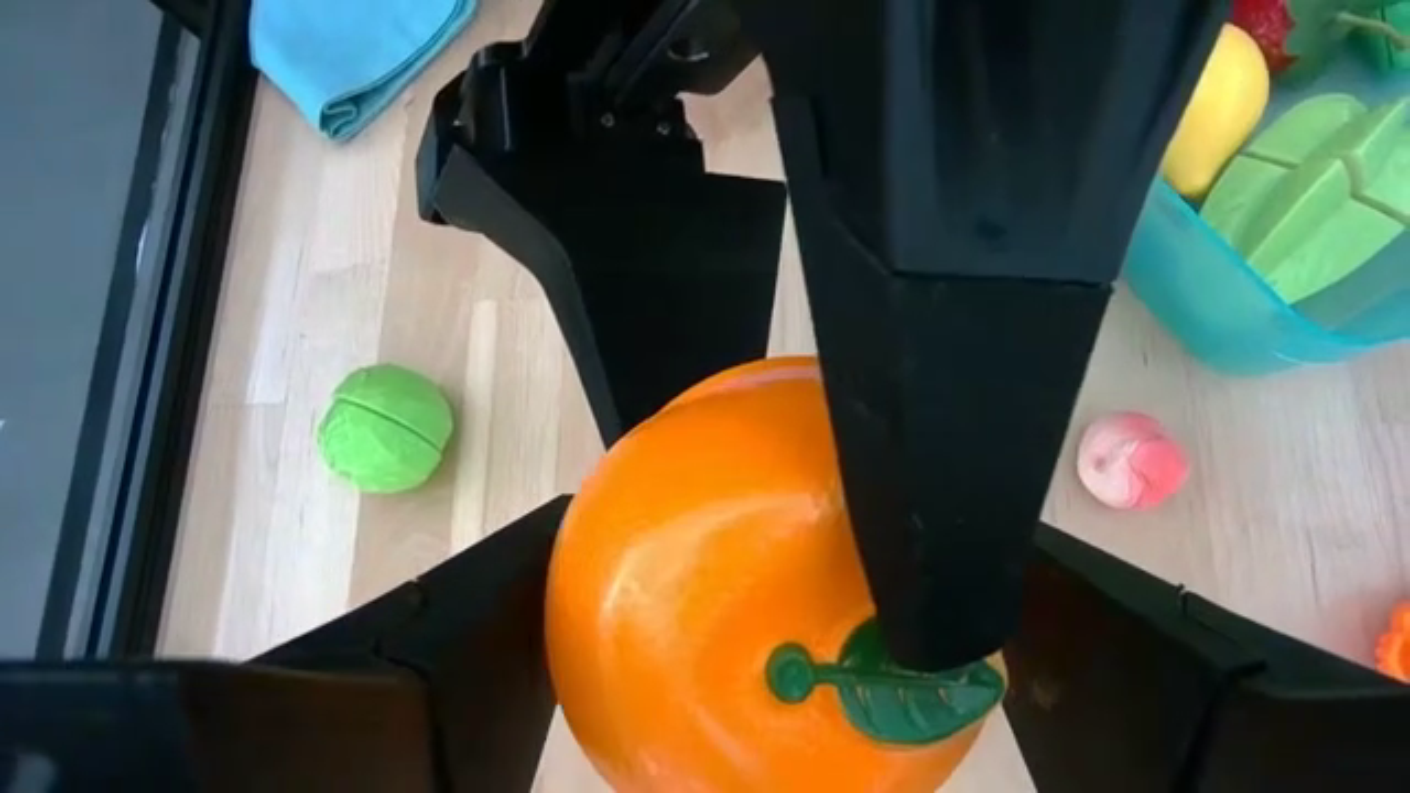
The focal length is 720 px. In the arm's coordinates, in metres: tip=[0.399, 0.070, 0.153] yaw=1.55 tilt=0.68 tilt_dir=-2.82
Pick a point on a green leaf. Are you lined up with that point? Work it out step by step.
Green leaf: pixel (882, 699)
Where the gripper would land if lowered vertically: (777, 528)
Offset right in the image ≈ 0.015 m
Offset up in the image ≈ -0.022 m
Image right, in the arm's axes = (cos(yaw), sin(yaw)) = (cos(1.55), sin(1.55)) = (0.021, 1.000)
Image up, in the arm's axes = (-sin(yaw), cos(yaw)) = (-1.000, 0.021)
Move = offset right · image right + offset up · image up = 0.015 · (0.021, 1.000) + (-0.022) · (-1.000, 0.021) = (0.022, 0.015) m
New position = tip + move = (0.399, 0.070) + (0.022, 0.015) = (0.421, 0.085) m
Distance to move = √(0.022² + 0.015²) = 0.027 m
Lined up (within 0.02 m)? 0.027 ≥ 0.02, so no
